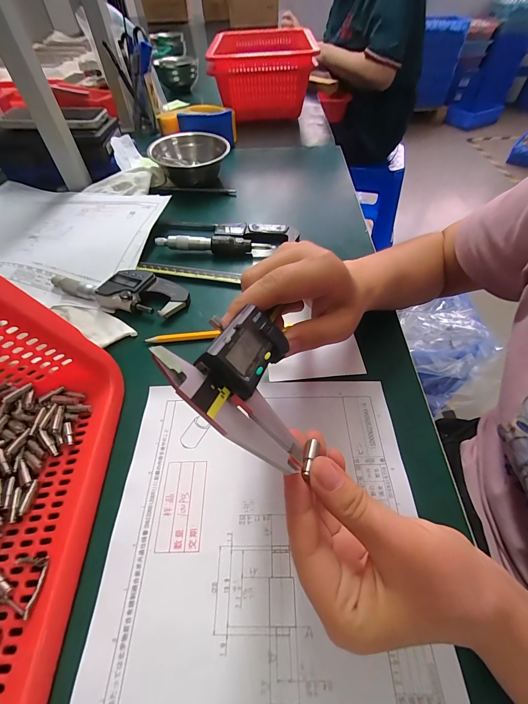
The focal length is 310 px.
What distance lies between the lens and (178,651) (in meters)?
0.180

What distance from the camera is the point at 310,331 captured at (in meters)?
0.196

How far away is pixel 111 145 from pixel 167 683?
25.11 inches

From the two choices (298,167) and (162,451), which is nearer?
(162,451)

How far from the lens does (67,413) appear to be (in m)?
0.256

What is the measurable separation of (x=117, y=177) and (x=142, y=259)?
0.197m

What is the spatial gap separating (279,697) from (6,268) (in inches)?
18.50

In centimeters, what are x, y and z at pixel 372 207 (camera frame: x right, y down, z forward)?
(49.1, -65.5, 139.7)

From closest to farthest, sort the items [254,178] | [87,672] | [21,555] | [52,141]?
[87,672]
[21,555]
[52,141]
[254,178]

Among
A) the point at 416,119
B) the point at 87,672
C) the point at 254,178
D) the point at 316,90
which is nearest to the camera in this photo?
the point at 87,672

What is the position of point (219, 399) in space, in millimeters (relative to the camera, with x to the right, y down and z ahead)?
(-19, 21, 134)

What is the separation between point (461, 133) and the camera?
2079mm

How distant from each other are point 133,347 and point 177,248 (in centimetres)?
15.5

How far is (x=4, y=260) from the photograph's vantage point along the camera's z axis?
1.240ft

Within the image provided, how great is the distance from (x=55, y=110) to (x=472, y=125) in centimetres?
268.0

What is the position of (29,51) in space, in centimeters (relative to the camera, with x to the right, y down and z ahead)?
(-27.6, -35.5, 36.4)

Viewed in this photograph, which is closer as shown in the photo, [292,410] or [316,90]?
[292,410]

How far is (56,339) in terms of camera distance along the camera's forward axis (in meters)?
0.239

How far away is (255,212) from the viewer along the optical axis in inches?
28.13

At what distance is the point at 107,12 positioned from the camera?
0.538 m

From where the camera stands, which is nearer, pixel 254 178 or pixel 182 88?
pixel 254 178

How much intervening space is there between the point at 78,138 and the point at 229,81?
32.1 centimetres

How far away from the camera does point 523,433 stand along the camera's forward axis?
0.213 meters
